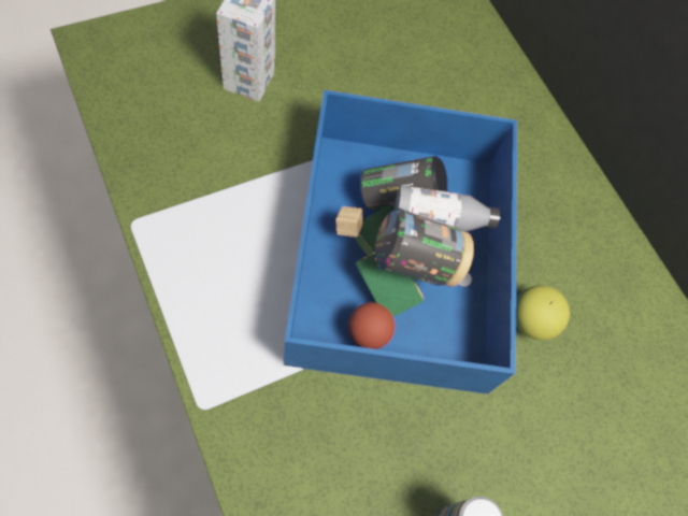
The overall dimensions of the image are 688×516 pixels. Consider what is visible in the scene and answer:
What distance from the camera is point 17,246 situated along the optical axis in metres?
1.724

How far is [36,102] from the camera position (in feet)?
6.239

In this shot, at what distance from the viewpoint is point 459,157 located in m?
1.138

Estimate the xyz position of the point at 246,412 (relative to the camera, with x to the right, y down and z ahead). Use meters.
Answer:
(-0.135, 0.214, 0.939)

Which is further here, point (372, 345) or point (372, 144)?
point (372, 144)

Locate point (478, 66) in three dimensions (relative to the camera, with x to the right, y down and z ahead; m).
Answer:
(0.246, -0.349, 1.232)

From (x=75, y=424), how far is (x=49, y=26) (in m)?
1.190

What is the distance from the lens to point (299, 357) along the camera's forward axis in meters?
0.920

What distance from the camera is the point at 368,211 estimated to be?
1083 mm

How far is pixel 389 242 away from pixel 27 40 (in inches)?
62.53

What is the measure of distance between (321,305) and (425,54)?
1.724 feet

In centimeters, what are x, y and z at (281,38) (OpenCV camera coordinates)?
(-11.3, -39.3, 121.2)

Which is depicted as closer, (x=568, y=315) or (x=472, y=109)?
(x=568, y=315)

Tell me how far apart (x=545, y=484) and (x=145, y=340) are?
3.468 ft

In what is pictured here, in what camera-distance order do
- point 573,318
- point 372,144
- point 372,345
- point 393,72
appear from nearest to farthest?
1. point 372,345
2. point 573,318
3. point 372,144
4. point 393,72

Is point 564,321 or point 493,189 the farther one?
point 493,189

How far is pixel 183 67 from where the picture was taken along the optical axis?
1.164 m

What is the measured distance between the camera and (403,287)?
97.4cm

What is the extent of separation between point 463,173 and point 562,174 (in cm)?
17.4

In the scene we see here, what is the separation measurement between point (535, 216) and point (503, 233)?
0.142 m

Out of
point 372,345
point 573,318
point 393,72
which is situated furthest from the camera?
point 393,72

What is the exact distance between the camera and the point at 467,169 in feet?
3.723

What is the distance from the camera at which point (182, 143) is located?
3.617 ft
